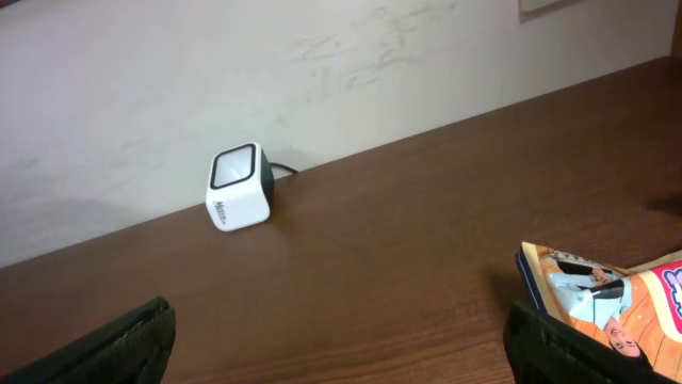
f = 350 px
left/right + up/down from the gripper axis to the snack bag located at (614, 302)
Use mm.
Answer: right by 159mm, then down by 69mm
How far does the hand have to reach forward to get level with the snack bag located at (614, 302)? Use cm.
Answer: 8.3cm
